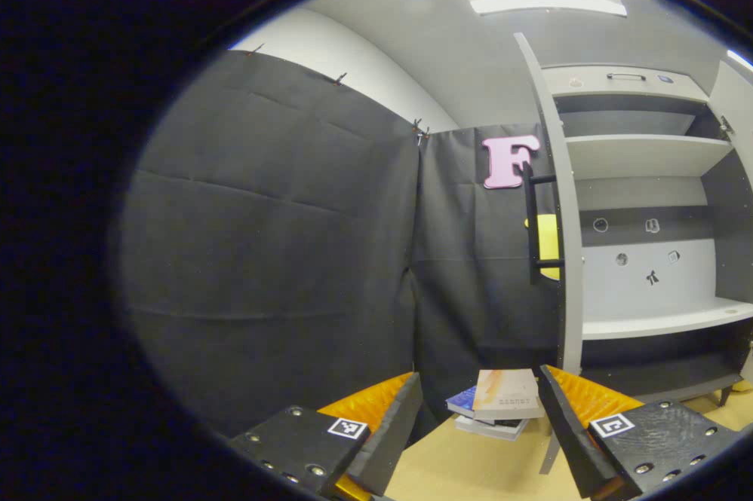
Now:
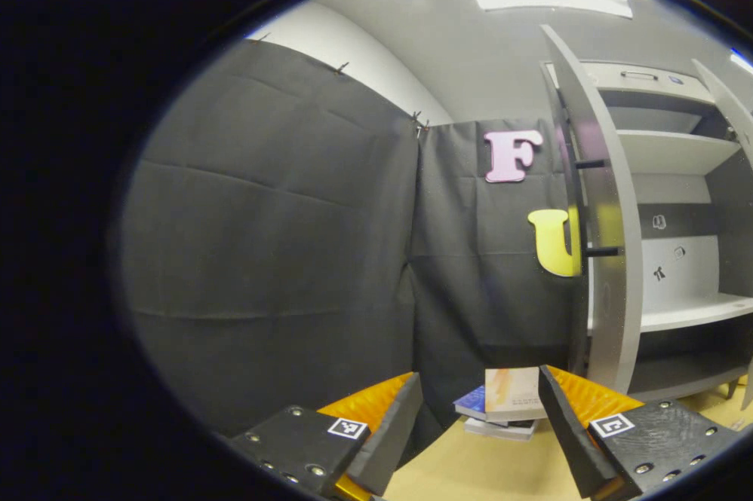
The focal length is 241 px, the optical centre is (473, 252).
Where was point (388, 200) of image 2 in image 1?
[389, 207]
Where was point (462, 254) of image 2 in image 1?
[461, 258]
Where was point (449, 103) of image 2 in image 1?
[452, 108]
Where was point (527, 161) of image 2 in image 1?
[524, 167]
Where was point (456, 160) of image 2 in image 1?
[456, 167]
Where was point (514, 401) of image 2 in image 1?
[501, 400]
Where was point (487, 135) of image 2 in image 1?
[485, 142]
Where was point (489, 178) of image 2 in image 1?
[487, 184]
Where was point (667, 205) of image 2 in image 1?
[664, 208]
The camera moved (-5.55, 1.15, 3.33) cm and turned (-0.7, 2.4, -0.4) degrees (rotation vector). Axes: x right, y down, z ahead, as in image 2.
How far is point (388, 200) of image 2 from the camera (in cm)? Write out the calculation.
In image 1: (389, 207)
Lens distortion: too large to triangulate
Estimated depth ≈ 102.2 cm
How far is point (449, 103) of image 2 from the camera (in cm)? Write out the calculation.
In image 1: (452, 108)
Lens distortion: too large to triangulate
Estimated depth ≈ 248.8 cm
